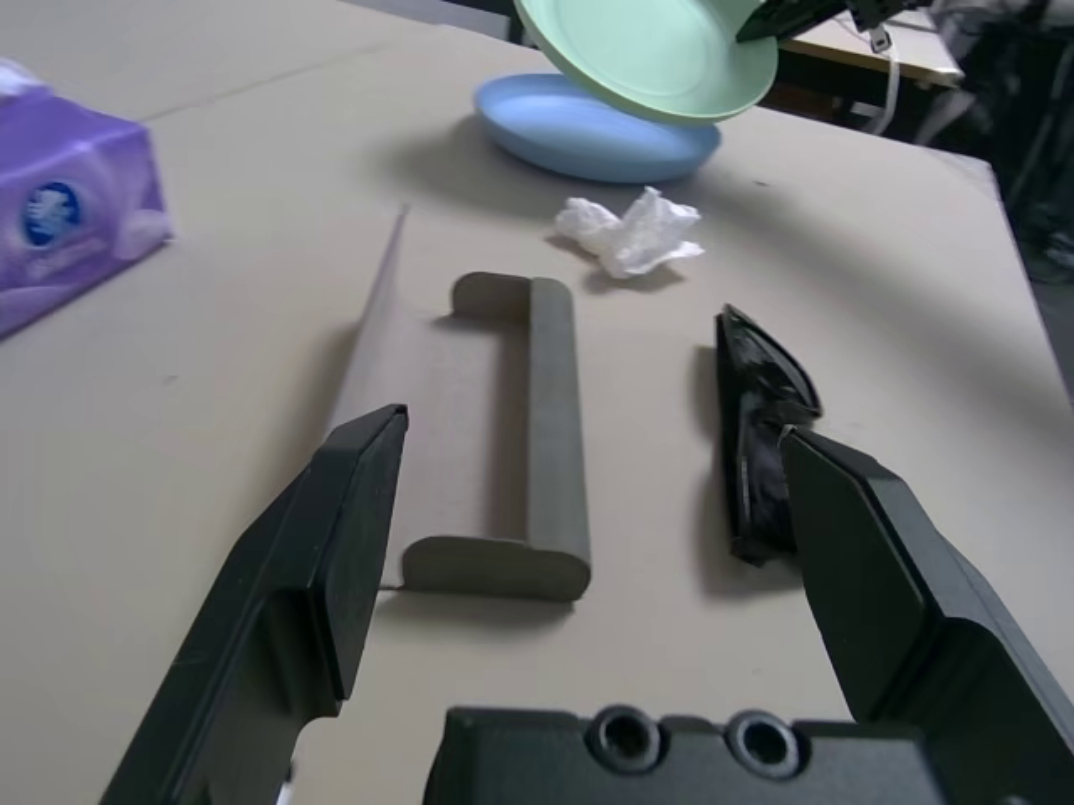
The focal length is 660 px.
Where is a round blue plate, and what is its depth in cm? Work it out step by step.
Location: (589, 131)
Opposite edges: (475, 96), (695, 168)
Size in the image = √((695 - 475)² + (168 - 96)²) = 231 px
Physical size ≈ 17.2 cm
Distance = focal length · physical size / size in the image = 660 · 17.2 / 231 = 49.1 cm
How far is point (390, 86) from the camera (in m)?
0.556
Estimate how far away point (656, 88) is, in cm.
44.3
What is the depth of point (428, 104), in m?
0.535
